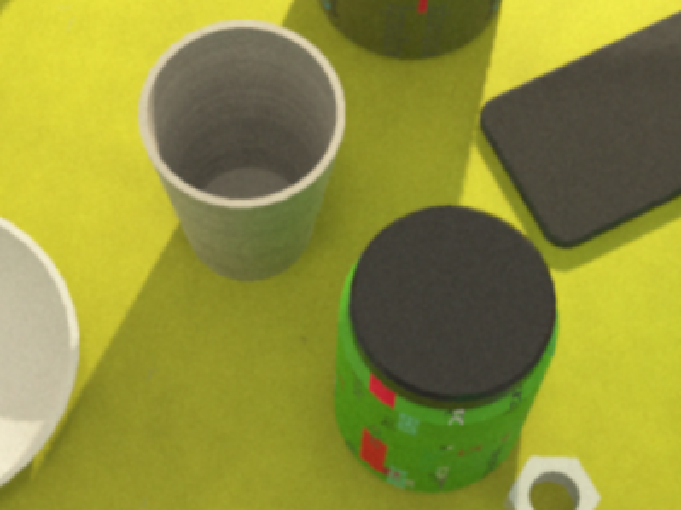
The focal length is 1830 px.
camera to the spot at (x=576, y=157) distance pls
Round it. Write numbers in words.
=> Seventy-nine centimetres.
So how far away from us is the spot at (x=325, y=316) in this picture? Round it. Write numbers in words.
=> Seventy-seven centimetres.
Which is nearer to us in this shot, the spot at (x=203, y=318) or the spot at (x=420, y=377)?
=> The spot at (x=420, y=377).
Camera-to-spot at (x=210, y=483) range? Round it. Write numbers in words.
=> Seventy-five centimetres.
How far away from the viewer does the spot at (x=407, y=481) sit? Round it. Write numbers in words.
=> Seventy-three centimetres.
distance camera the spot at (x=560, y=248)
Round it. Write numbers in words.
=> Seventy-eight centimetres.
Distance between the spot at (x=560, y=248) and the spot at (x=210, y=483) please
Round it. Write numbers in words.
=> Eighteen centimetres.
